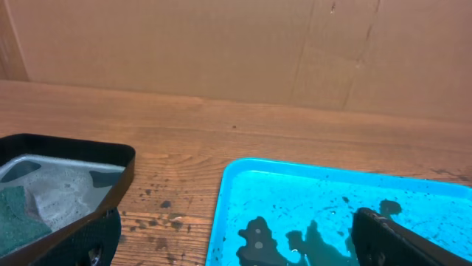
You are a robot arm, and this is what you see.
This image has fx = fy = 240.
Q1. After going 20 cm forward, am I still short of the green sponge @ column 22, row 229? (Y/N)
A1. N

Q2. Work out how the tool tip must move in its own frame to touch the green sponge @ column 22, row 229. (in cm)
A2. It's 20.5 cm left, 11.0 cm down and 9.3 cm forward in the gripper's frame.

